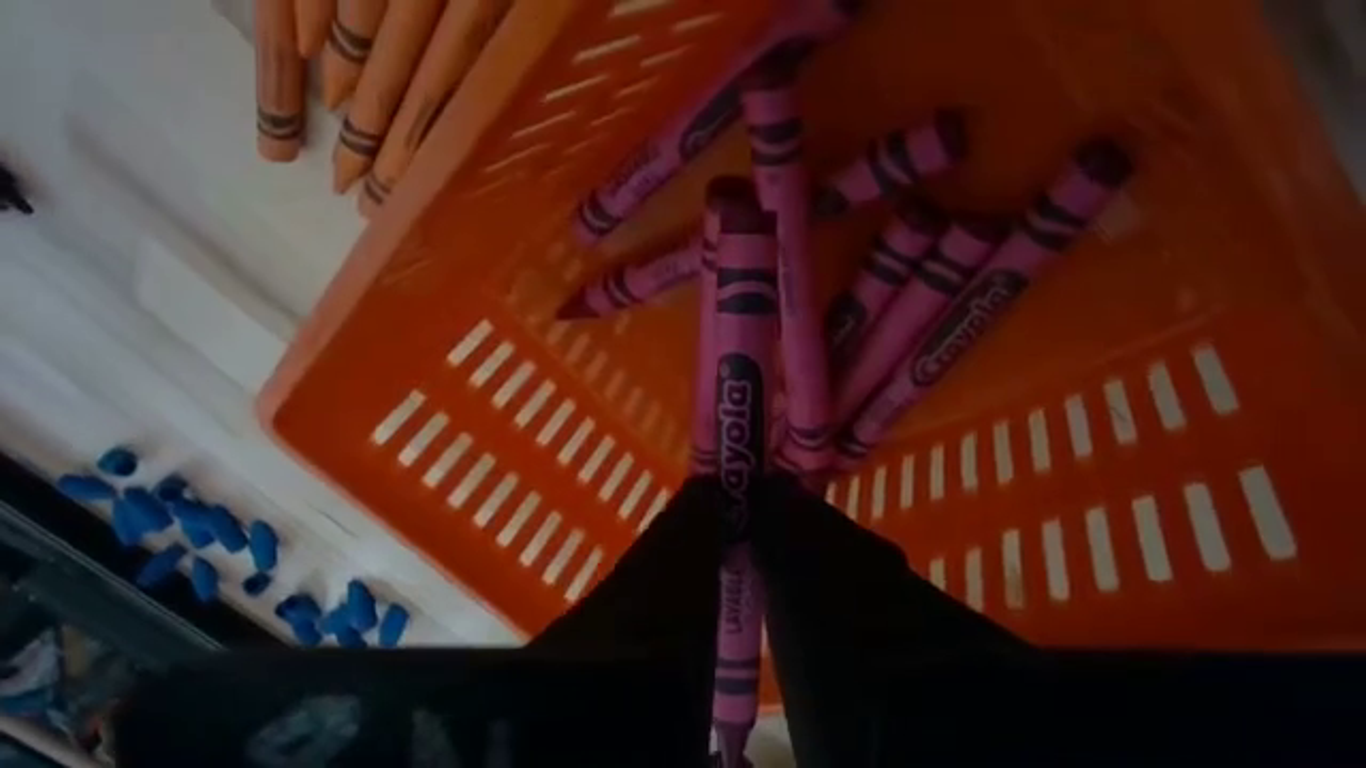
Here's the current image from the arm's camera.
If a gripper meant to grasp the rightmost of the orange crayon located at (x=372, y=120) or the magenta crayon located at (x=918, y=152) in the image slipped onto the other one, which did it end up grasping? Format: JSON
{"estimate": "the orange crayon"}

Where would the orange crayon located at (x=372, y=120) land, top or bottom, once the image is given a quarter-turn counterclockwise? Format: JSON
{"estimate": "bottom"}

